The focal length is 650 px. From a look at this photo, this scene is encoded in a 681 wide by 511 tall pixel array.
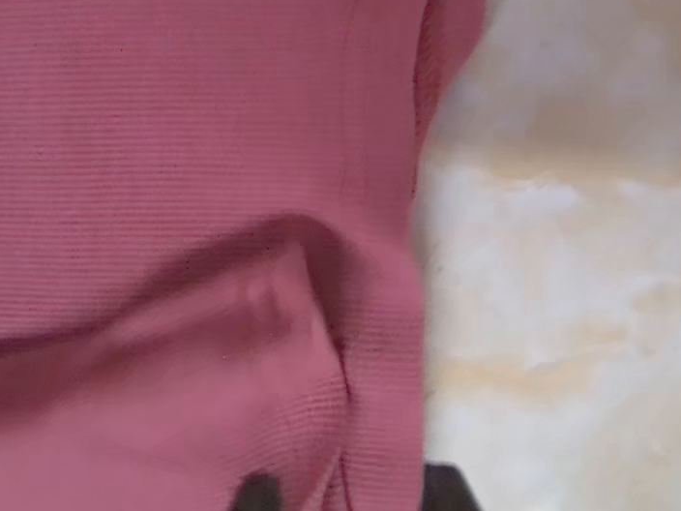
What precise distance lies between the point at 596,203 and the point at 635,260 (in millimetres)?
16

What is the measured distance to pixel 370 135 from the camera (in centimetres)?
15.4

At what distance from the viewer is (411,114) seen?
0.152m

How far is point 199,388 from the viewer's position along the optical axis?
16.1cm

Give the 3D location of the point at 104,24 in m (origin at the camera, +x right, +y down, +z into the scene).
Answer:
(-0.057, -0.053, 0.152)

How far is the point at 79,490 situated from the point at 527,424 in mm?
111

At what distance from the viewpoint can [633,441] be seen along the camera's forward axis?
16.8 centimetres

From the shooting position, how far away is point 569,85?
0.148 meters

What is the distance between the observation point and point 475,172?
0.508 ft

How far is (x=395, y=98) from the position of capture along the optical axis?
151 mm

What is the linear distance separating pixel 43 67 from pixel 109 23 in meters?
0.020

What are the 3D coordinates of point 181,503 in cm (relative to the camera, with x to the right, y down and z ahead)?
(-3.8, 5.5, 16.9)

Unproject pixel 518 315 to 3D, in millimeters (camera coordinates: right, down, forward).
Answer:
(44, 13, 163)

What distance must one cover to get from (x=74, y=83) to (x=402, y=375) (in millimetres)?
103

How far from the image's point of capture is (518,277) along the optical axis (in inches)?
6.31

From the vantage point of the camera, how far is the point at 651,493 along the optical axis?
171mm

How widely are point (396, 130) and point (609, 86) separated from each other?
0.051m
